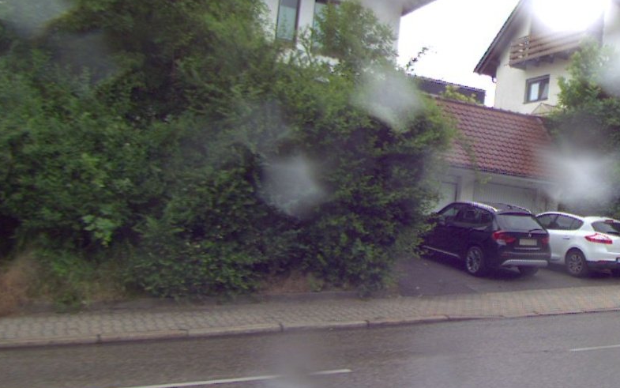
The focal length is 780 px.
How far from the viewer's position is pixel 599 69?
71.1 ft

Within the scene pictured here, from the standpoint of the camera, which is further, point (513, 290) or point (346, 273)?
point (513, 290)

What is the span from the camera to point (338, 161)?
532 inches

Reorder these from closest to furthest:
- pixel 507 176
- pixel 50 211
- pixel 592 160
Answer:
pixel 50 211
pixel 592 160
pixel 507 176

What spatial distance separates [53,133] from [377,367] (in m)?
6.44

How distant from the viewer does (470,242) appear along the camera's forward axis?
1707cm

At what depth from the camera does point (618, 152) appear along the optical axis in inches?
811

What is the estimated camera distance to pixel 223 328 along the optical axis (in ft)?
36.8

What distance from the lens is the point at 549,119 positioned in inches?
903

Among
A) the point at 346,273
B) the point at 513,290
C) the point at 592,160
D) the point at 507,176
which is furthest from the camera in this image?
the point at 507,176

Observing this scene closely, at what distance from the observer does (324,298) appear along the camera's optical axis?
1354 centimetres

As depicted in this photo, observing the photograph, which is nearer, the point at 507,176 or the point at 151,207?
the point at 151,207

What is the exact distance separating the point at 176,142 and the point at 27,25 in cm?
349

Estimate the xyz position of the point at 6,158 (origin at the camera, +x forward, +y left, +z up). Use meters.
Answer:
(12.30, 4.28, 0.47)

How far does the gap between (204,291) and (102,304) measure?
1.54 meters

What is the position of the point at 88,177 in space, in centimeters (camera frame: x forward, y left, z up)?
(1240, 321, 22)

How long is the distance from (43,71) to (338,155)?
4.89 metres

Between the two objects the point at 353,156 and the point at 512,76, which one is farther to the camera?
the point at 512,76

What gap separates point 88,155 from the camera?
1258 cm

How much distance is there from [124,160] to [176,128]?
0.91m

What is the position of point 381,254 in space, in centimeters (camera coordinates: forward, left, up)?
(1428, -133, -108)

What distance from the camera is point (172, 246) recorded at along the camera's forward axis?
1285 centimetres

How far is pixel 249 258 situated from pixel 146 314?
94.2 inches
